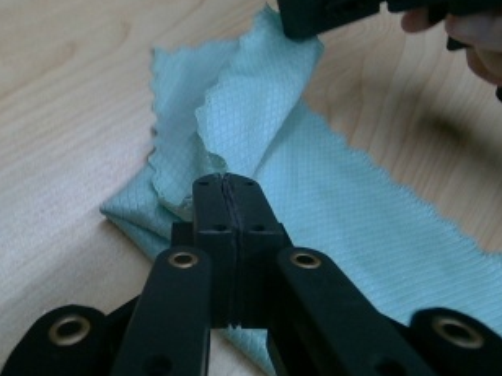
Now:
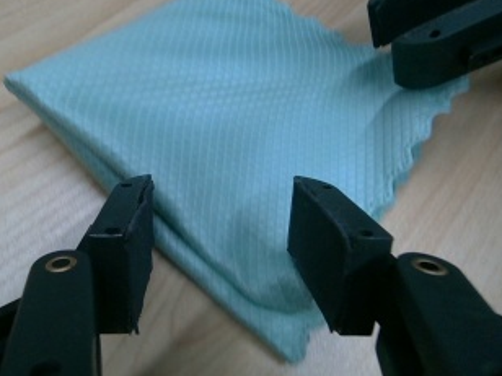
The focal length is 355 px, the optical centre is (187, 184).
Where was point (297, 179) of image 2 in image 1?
on the gripper
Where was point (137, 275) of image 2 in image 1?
on the gripper
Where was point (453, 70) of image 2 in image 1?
moved
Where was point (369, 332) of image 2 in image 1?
on the gripper
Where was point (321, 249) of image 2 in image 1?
on the gripper
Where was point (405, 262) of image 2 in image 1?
on the gripper
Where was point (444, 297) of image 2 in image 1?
on the gripper
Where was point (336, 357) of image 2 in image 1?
out of view
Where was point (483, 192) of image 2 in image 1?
out of view
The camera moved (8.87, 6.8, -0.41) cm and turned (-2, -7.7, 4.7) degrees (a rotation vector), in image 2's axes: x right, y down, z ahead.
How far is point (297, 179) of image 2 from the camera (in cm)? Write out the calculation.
In image 1: it moves with the camera, so can't triangulate
Estimated depth: about 9.2 cm
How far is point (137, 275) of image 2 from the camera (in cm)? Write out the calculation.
In image 1: it moves with the camera, so can't triangulate
Estimated depth: about 7.7 cm
